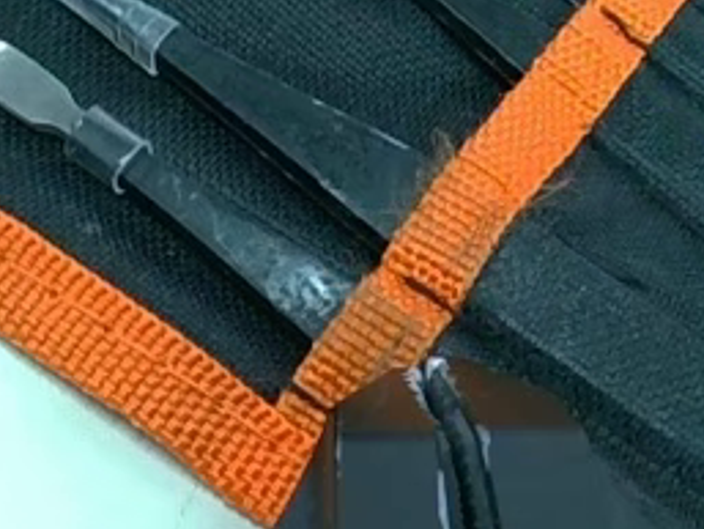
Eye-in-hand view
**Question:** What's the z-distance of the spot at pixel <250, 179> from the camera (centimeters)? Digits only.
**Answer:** 11.9

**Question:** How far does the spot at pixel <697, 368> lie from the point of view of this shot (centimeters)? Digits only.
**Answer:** 11.5

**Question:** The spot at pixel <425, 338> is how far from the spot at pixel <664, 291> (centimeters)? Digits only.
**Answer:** 2.9

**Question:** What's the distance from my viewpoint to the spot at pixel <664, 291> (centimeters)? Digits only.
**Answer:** 11.9

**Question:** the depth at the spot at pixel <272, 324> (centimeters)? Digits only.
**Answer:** 11.8

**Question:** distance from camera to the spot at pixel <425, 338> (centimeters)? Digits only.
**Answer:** 10.9

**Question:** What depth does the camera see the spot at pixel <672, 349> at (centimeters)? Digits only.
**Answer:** 11.5

